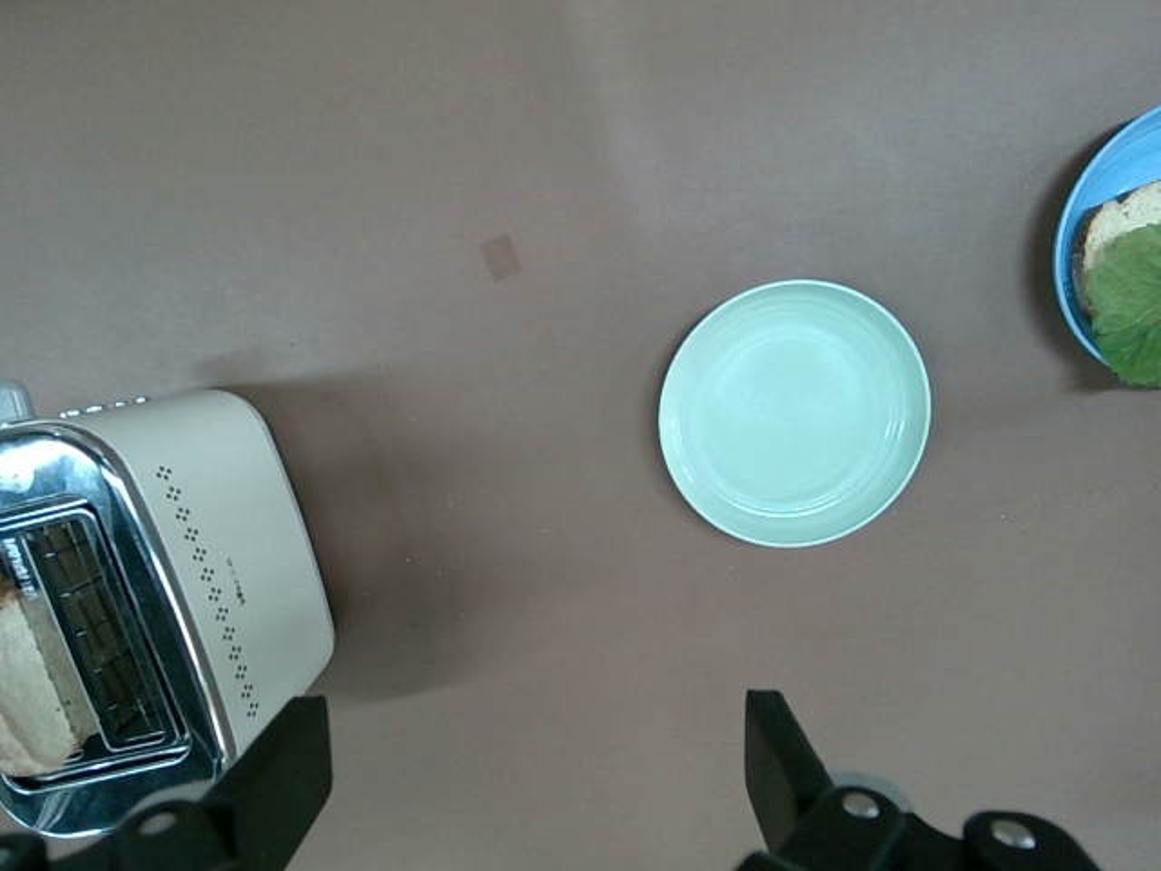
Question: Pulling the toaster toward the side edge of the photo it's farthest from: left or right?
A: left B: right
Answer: B

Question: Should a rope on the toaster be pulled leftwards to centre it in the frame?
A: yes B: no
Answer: B

